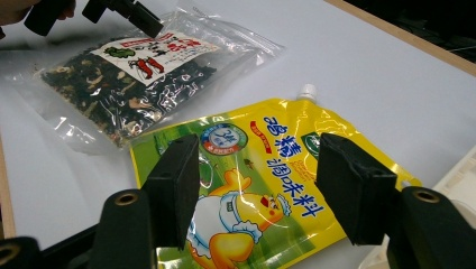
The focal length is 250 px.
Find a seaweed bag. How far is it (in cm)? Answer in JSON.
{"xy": [129, 80], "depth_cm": 24.8}
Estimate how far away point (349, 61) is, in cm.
32.8
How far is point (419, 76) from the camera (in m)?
0.31
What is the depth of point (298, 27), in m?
0.38
